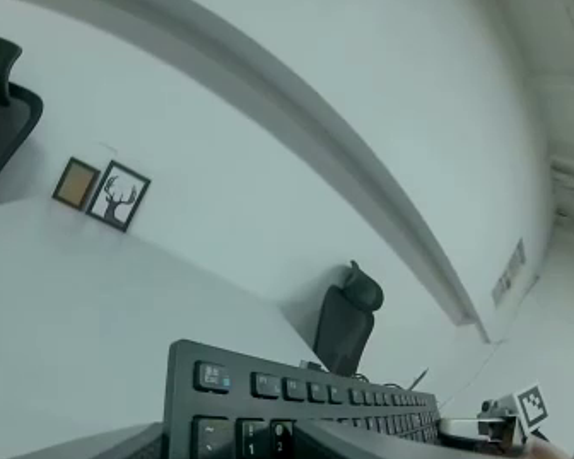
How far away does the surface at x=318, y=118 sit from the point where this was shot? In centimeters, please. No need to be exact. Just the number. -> 104
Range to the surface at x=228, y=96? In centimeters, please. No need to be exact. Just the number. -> 93
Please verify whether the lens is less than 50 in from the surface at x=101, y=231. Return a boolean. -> true
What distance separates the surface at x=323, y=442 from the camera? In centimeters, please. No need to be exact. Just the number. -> 7
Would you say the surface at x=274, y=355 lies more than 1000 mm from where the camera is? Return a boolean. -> false
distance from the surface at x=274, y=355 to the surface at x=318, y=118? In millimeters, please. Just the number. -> 886
